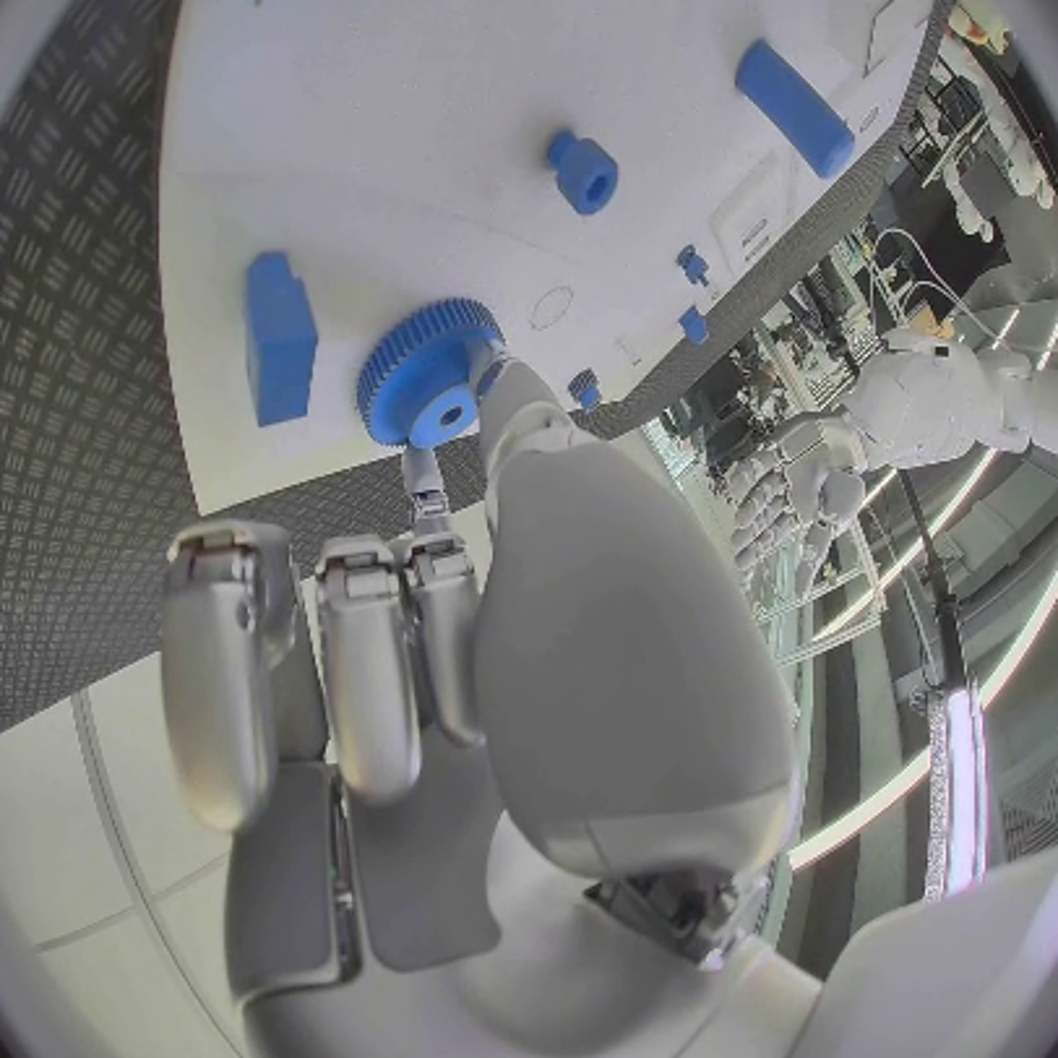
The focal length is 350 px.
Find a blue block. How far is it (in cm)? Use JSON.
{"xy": [280, 340], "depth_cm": 5.2}
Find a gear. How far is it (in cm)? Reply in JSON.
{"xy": [431, 376], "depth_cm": 11.4}
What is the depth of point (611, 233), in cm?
12.6
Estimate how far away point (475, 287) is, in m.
0.112
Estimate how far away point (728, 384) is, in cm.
160.7
